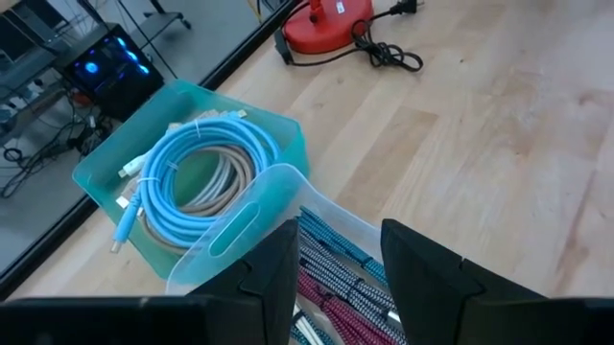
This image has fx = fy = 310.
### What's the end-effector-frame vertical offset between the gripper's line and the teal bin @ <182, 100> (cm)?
0.5 cm up.

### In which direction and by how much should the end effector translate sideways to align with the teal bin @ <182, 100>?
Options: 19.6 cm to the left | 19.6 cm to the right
19.6 cm to the left

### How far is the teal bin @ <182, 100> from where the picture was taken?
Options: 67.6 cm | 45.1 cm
45.1 cm

